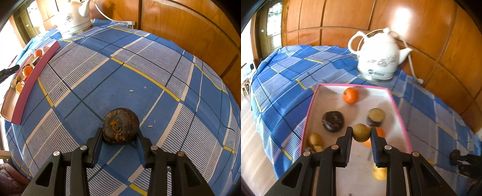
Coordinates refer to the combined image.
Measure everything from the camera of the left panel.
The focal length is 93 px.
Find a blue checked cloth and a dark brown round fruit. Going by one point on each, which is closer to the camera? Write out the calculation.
Blue checked cloth: pixel (135, 75), depth ≈ 16.1 cm
Dark brown round fruit: pixel (120, 124), depth ≈ 10.1 cm
Compare the depths: 10.1 < 16.1
Closer to the camera: dark brown round fruit
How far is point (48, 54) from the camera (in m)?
0.195
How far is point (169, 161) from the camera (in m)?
0.060
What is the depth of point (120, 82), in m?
0.156
